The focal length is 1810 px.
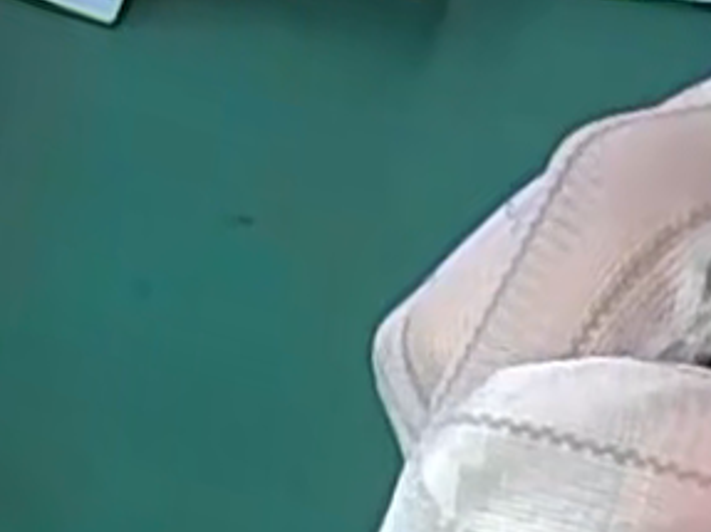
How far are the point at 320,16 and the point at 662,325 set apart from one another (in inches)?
7.64

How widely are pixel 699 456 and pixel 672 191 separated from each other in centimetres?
2.4

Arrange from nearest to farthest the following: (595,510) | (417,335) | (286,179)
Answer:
(595,510), (417,335), (286,179)

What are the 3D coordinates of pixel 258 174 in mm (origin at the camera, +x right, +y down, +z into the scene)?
(-17, -17, 326)

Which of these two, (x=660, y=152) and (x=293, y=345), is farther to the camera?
(x=293, y=345)

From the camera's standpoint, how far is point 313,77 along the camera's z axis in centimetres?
34.0

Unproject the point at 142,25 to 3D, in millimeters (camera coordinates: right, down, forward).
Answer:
(-42, -47, 350)

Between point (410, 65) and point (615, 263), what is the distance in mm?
182

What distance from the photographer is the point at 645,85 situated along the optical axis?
349 mm

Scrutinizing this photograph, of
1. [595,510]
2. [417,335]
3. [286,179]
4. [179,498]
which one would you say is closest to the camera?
[595,510]

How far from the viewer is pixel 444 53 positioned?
1.119ft

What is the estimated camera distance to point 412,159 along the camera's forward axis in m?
0.327

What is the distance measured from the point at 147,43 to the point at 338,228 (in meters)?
0.060

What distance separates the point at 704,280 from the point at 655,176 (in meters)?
0.010

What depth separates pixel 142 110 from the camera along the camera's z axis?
33.9 centimetres

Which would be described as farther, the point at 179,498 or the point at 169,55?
the point at 169,55

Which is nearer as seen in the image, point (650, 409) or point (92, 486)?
point (650, 409)

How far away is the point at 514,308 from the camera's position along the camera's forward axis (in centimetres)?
16.6

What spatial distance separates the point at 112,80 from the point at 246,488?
0.097m

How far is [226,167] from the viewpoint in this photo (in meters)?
0.329

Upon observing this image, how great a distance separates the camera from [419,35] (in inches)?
13.51

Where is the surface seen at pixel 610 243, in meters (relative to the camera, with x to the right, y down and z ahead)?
(0.023, -0.002, 0.163)

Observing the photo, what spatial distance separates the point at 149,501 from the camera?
282 millimetres
